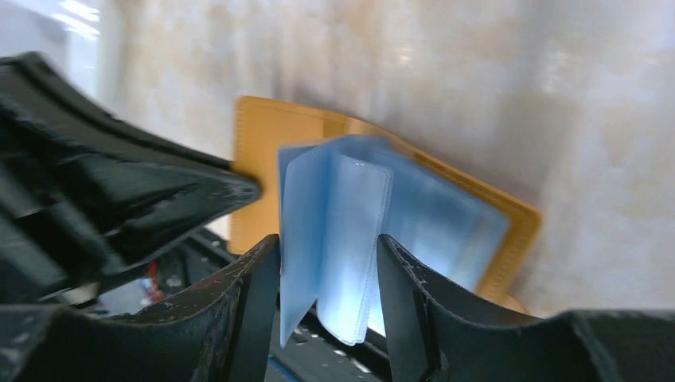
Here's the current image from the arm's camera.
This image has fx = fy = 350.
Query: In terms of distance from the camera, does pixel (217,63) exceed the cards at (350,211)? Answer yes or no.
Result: yes
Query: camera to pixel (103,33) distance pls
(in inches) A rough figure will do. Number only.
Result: 11
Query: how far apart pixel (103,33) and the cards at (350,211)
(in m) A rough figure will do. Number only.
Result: 0.28
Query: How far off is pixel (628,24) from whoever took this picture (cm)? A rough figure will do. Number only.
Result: 10
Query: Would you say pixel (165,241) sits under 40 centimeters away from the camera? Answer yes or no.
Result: yes
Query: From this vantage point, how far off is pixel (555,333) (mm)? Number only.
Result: 35
